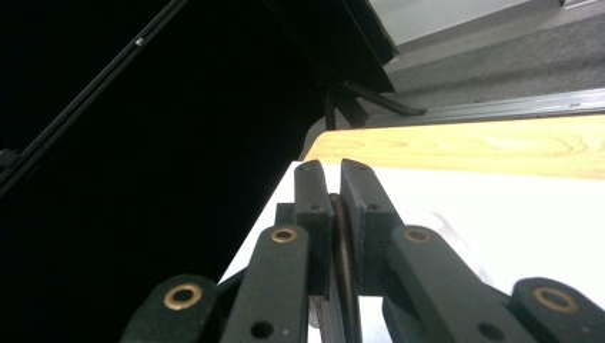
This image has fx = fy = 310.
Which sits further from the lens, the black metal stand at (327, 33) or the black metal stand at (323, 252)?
black metal stand at (327, 33)
